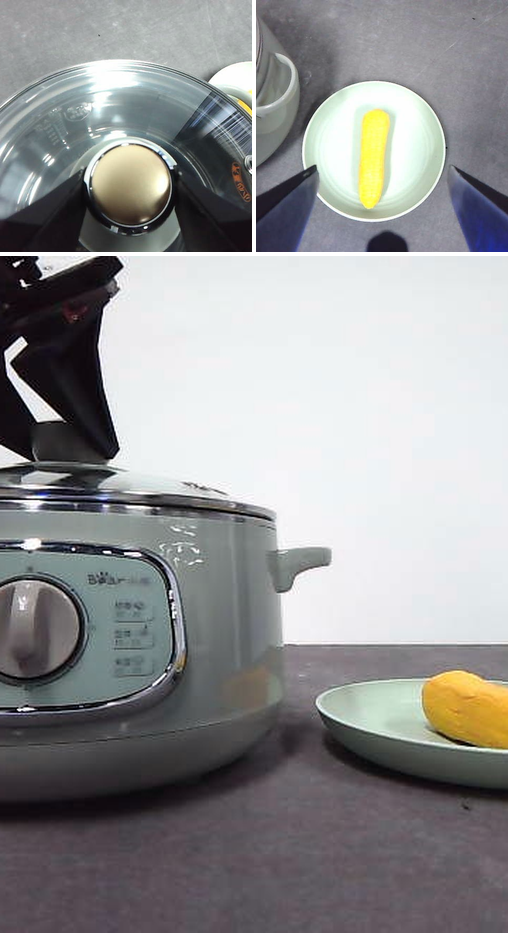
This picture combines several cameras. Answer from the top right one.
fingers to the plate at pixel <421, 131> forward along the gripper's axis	21.3 cm
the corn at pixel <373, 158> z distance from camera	31.2 cm
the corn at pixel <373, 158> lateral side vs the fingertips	left
